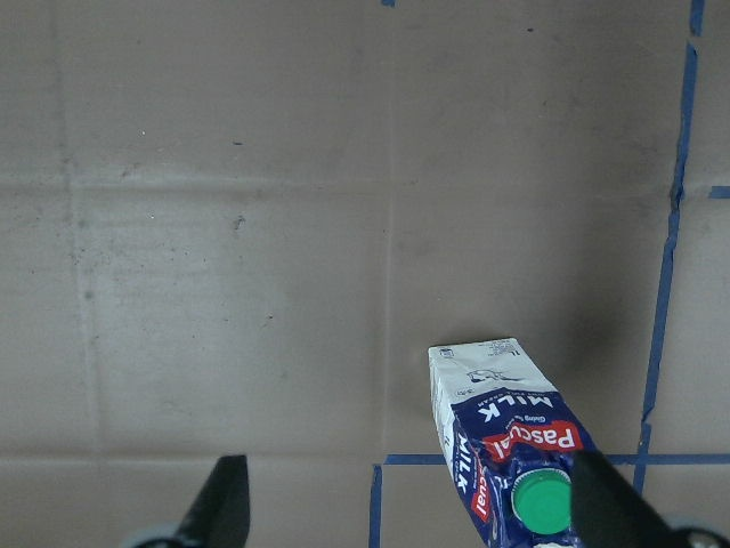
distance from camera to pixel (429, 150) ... 42 centimeters.
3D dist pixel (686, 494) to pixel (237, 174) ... 49 centimeters.
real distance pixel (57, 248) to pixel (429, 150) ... 31 centimeters.
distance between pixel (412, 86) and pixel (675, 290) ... 28 centimeters.
